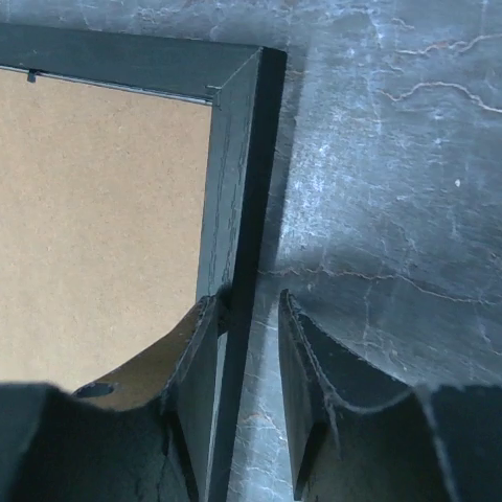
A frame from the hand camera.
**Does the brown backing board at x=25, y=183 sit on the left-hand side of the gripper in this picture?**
yes

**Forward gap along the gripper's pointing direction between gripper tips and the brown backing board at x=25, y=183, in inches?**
The brown backing board at x=25, y=183 is 2.7 in ahead.

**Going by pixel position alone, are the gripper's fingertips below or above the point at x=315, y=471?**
The gripper's fingertips appear above the point at x=315, y=471 in the shot.

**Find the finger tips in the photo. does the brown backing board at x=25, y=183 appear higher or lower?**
In the photo, the brown backing board at x=25, y=183 appears higher than the finger tips.

